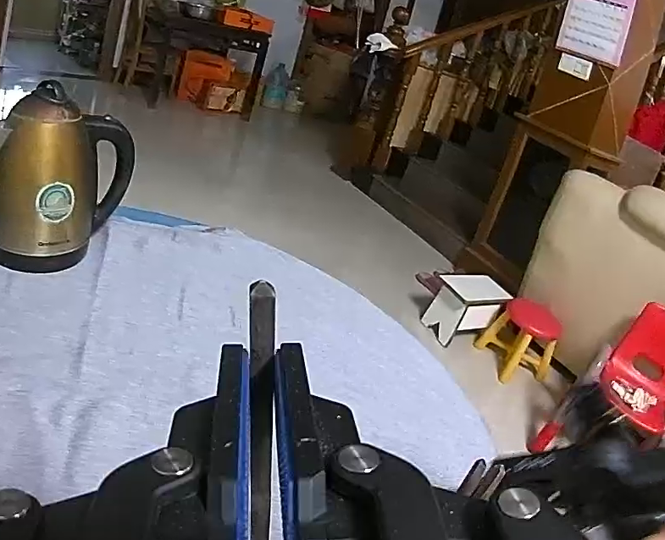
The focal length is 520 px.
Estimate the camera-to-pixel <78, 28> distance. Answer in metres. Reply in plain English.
4.157 metres from the camera.
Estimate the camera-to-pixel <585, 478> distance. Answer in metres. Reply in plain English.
0.282 metres from the camera.
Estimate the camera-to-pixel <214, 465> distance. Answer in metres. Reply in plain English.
0.087 metres from the camera.
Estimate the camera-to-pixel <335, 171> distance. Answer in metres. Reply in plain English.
3.695 metres from the camera.
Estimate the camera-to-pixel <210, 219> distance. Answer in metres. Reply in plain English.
2.373 metres from the camera.
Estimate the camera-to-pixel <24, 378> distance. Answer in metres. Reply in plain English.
0.441 metres from the camera.
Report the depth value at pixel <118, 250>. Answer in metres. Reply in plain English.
Its depth is about 0.707 metres.
